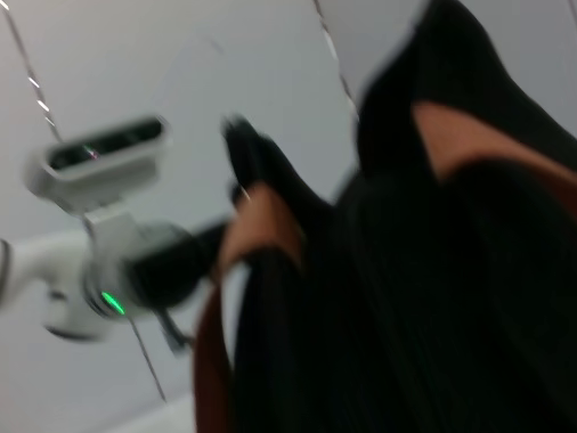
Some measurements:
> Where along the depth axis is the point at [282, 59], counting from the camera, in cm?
The point at [282, 59] sits about 95.4 cm away.
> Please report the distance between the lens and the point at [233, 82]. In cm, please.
Around 93.2 cm.
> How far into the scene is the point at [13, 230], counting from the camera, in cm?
The camera is 83.9 cm from the point at [13, 230].
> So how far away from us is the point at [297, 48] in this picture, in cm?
96.1 cm, roughly.
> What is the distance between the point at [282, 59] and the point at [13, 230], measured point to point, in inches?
Roughly 16.4 in in a straight line.
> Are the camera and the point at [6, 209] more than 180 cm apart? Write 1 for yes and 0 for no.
0
